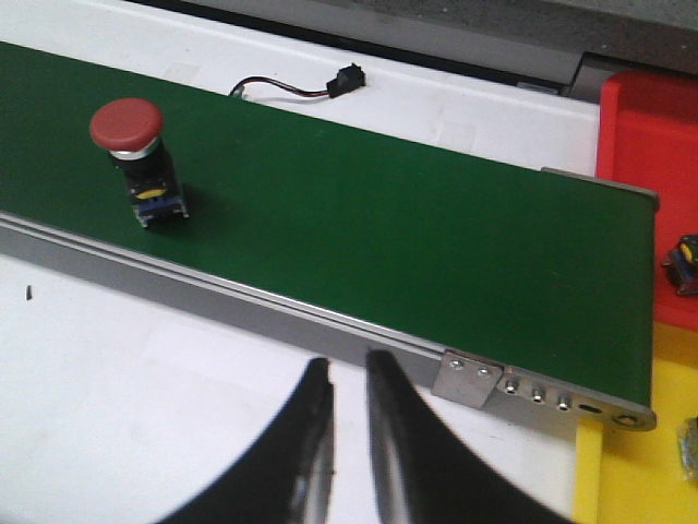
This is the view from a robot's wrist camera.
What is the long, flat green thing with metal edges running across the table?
It looks like a conveyor belt with a green surface and a metal frame.

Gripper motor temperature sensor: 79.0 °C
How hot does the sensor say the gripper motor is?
79.0 °C

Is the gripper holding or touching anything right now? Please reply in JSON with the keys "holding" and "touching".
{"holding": null, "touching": null}

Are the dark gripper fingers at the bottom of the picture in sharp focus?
No, they're blurry.

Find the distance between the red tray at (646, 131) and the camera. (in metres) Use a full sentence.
The picture puts the red tray at (646, 131) at a depth of 0.487 meters.

